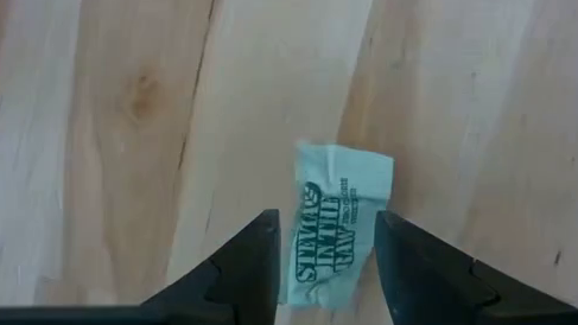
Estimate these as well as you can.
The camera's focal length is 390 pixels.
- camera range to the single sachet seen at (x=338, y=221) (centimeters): 11.3
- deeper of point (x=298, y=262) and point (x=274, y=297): point (x=298, y=262)
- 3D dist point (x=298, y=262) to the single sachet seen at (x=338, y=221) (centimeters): 1.7
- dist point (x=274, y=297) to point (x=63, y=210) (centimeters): 8.2
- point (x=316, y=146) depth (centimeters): 11.6
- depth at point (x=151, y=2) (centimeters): 11.7
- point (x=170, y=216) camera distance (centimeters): 12.7
